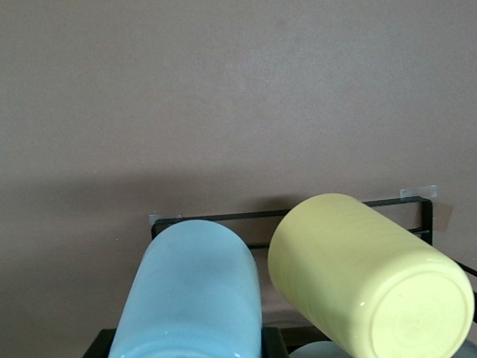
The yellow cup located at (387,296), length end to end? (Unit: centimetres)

Somewhere around 10.6 centimetres.

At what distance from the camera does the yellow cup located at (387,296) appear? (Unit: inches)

Approximately 5.4 inches.

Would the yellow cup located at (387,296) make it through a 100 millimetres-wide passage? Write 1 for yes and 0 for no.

1

